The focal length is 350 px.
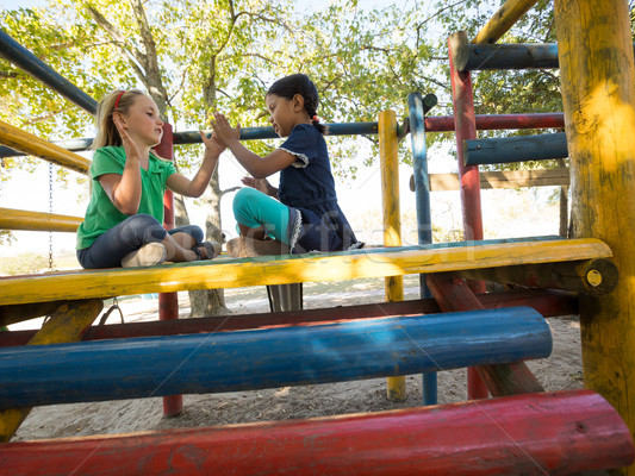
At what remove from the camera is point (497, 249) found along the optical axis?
2.90ft

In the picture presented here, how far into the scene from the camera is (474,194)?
1.73 meters

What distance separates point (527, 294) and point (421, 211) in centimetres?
84

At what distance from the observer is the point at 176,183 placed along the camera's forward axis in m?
1.83

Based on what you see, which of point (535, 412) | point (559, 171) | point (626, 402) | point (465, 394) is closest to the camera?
point (535, 412)

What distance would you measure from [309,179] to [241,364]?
1.00 meters

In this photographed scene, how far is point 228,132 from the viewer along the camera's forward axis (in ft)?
4.72

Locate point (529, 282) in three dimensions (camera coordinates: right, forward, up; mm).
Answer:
(648, 1092, -137)

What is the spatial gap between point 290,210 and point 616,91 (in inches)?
40.4

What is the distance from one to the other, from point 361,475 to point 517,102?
713 cm

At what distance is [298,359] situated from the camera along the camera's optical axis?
0.77 meters

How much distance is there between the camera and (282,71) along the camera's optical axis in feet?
26.1

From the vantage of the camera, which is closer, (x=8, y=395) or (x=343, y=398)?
(x=8, y=395)

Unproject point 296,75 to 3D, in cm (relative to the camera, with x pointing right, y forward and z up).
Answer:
(-11, 170, 79)

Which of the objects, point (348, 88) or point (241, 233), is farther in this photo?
point (348, 88)

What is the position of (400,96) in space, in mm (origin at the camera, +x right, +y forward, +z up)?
(1683, 7169, 2868)

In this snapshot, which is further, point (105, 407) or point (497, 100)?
point (497, 100)

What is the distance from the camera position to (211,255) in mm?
1706

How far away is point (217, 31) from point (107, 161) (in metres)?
6.21

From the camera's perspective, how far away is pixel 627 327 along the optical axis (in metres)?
0.92

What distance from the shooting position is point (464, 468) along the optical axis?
0.62 metres

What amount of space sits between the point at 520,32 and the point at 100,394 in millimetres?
8546

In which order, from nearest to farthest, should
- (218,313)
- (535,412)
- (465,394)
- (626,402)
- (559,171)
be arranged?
1. (535,412)
2. (626,402)
3. (465,394)
4. (559,171)
5. (218,313)
